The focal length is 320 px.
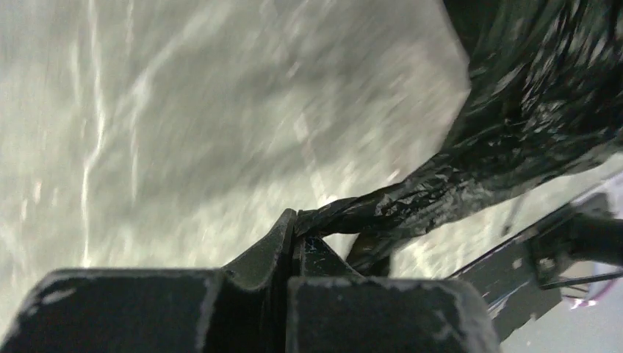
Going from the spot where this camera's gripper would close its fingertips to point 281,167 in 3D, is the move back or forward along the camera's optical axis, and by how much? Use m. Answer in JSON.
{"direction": "forward", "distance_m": 0.128}

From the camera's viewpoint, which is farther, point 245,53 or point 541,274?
point 541,274

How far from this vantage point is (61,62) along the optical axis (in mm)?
211

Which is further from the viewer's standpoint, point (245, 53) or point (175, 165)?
point (245, 53)

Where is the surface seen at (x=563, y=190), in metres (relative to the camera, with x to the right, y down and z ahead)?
(0.368, 0.018, 0.456)

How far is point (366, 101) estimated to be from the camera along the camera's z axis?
12.34 inches

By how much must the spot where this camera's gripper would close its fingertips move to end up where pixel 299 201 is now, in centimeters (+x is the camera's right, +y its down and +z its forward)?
(-0.4, 0.3, 13.5)

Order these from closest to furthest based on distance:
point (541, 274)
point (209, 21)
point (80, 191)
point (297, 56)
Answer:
1. point (80, 191)
2. point (209, 21)
3. point (297, 56)
4. point (541, 274)

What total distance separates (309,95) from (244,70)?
0.202 feet

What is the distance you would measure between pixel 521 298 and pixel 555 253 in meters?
0.082

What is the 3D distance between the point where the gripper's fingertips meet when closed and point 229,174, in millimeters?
126

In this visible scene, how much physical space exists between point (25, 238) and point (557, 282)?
587mm

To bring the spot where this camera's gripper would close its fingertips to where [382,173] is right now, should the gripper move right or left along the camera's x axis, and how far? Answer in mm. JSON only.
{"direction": "right", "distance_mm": 79}

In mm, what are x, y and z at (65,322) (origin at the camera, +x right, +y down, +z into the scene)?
(-24, 14, 31)

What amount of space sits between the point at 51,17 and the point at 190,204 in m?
0.155

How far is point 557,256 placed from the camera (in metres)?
0.432

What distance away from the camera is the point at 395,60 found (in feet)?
1.078

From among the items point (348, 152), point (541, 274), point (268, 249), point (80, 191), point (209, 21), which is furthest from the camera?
point (541, 274)

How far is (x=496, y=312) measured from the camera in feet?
1.278

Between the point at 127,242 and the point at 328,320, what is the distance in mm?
241

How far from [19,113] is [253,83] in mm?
159

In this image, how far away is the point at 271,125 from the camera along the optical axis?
273mm

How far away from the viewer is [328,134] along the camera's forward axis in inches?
11.67

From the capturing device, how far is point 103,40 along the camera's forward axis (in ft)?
0.726

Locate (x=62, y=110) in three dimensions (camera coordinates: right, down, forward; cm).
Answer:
(-16.8, -4.6, 21.1)

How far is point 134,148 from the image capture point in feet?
0.754

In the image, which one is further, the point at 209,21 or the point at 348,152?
the point at 348,152
